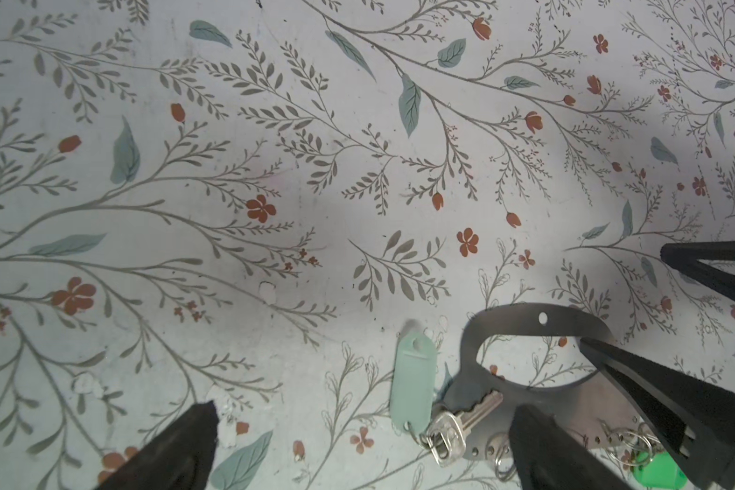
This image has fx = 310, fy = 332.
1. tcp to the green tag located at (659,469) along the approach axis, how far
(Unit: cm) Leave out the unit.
5.8
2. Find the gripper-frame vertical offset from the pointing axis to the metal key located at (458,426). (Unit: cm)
8.3 down
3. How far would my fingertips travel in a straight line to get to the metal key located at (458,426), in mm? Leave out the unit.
114
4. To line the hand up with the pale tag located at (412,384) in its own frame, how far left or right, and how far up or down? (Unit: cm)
3.0 right and 6.0 down
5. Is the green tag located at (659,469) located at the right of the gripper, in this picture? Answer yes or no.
yes
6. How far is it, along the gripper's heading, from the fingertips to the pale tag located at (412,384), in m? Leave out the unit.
0.063
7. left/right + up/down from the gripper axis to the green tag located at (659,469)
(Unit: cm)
19.7 right and 13.0 down
